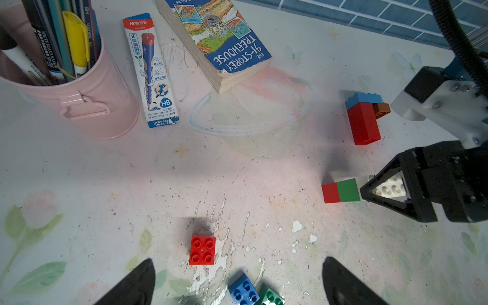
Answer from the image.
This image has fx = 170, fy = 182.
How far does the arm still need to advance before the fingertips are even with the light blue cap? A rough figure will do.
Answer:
Something like 31 centimetres.
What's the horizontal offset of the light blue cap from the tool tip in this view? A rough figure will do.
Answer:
Just about 26 centimetres right.
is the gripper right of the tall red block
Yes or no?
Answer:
No
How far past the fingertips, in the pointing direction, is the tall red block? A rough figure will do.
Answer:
Approx. 28 centimetres.
